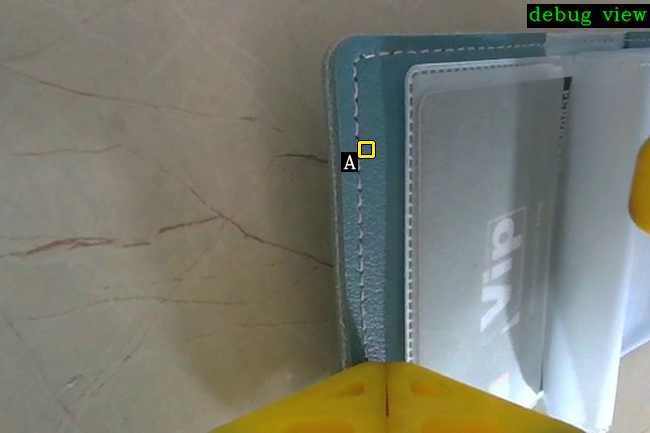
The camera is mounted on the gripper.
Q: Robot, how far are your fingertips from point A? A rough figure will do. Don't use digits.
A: two inches
